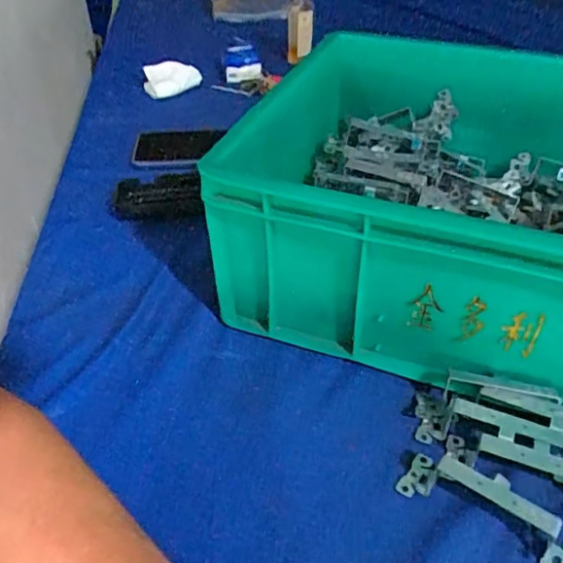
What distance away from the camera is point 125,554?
28.6cm

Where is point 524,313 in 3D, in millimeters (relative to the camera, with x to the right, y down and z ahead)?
(151, 20, 365)

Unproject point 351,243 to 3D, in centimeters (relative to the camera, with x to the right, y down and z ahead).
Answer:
(4.5, -2.4, 37.3)

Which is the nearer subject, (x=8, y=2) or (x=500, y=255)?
(x=500, y=255)

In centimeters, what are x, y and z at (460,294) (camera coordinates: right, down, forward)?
(11.4, 0.8, 37.3)

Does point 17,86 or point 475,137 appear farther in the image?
point 17,86

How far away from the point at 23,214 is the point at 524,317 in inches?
41.16

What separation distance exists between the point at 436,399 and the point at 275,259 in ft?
0.500

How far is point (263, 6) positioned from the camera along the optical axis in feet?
3.630

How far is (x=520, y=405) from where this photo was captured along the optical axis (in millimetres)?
382

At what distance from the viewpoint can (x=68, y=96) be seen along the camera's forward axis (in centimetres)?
122.9

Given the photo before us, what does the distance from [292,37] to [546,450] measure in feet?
2.262

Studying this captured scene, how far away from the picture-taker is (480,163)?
0.589 metres

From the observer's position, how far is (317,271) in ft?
1.340

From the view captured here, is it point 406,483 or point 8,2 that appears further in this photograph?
point 8,2

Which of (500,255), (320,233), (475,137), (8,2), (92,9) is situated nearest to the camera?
(500,255)

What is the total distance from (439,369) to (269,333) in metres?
0.131

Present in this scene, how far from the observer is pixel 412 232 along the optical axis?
1.152ft

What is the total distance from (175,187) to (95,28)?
3.462 feet

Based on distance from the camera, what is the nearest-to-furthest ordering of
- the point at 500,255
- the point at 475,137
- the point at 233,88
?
1. the point at 500,255
2. the point at 475,137
3. the point at 233,88

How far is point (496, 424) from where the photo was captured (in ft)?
1.221

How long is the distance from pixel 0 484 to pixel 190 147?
0.464 meters

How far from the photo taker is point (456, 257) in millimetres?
351
